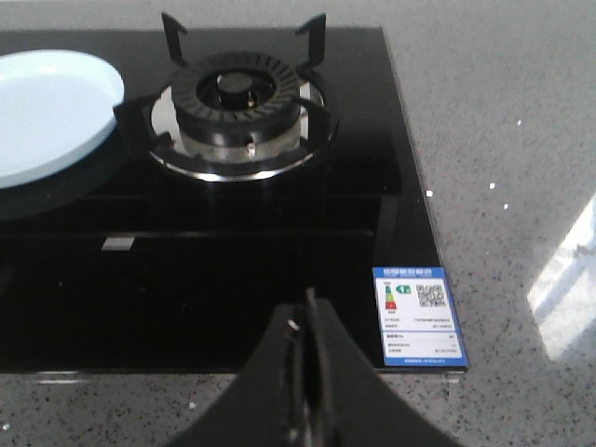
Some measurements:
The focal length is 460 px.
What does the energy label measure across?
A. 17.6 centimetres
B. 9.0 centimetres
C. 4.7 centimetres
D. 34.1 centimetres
C
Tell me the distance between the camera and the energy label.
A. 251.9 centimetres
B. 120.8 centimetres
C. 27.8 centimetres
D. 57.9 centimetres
C
